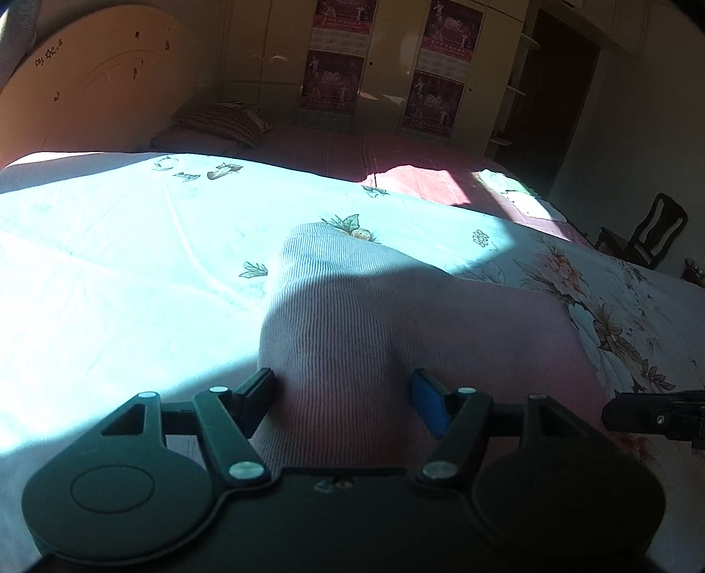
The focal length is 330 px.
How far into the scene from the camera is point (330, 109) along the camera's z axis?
6.768ft

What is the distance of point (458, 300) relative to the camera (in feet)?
0.715

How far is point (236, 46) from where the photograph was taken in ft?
5.453

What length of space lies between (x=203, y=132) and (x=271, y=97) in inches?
39.30

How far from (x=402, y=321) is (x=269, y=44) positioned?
2375 millimetres

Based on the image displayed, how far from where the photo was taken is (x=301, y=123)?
2.117 metres

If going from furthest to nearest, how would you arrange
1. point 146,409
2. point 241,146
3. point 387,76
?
point 387,76 > point 241,146 > point 146,409

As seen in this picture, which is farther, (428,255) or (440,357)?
(428,255)

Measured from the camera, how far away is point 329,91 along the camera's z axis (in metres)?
1.971

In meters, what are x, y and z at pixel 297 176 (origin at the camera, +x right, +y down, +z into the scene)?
(-0.060, -0.154, 0.387)

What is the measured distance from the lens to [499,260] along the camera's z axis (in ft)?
1.124

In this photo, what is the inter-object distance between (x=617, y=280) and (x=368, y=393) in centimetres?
50.6

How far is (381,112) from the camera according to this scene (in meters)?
2.089

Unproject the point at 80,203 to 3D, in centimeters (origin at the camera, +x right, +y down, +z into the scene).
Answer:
(-27.7, -10.0, 25.0)

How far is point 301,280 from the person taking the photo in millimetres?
171

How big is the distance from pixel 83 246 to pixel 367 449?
0.280 meters

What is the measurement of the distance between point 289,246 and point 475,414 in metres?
0.147

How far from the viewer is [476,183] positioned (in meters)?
1.338

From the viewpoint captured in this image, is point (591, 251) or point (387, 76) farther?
point (387, 76)

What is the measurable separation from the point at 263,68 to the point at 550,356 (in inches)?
94.73

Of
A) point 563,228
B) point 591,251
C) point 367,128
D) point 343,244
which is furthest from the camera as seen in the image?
point 367,128

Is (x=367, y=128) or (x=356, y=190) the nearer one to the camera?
(x=356, y=190)

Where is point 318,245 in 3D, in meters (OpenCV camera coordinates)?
(-0.016, -0.033, 0.199)
